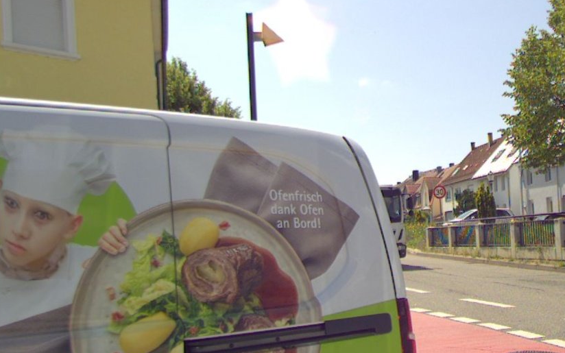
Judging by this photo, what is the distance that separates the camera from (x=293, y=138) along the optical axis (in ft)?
7.66

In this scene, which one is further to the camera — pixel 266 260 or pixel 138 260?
pixel 266 260

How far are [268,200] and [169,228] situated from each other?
338mm

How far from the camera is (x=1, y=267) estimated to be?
189 cm

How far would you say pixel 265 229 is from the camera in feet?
7.20

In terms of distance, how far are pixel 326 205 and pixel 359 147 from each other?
0.85 feet

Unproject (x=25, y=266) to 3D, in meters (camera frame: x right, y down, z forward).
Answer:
(-0.66, 0.23, 1.91)

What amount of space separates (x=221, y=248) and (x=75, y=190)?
0.43m

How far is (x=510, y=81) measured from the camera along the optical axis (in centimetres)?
2059

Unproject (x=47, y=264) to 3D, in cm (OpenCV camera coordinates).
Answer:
(-61, 23, 194)

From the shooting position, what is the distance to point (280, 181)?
7.49ft

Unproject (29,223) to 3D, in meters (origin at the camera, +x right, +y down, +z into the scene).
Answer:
(-0.66, 0.13, 1.95)

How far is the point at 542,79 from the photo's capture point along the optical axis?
19353 mm

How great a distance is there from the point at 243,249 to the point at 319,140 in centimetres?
46

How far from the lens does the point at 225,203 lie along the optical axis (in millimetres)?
2175

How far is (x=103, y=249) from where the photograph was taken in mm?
2009

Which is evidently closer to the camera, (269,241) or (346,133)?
(269,241)

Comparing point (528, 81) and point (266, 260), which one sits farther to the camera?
point (528, 81)

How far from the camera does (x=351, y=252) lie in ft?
7.58

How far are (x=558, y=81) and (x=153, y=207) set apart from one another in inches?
750

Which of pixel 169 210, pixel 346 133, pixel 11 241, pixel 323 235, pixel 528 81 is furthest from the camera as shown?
pixel 528 81

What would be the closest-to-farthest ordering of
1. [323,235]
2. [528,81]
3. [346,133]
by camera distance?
[323,235] < [346,133] < [528,81]

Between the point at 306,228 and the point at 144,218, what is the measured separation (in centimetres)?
52
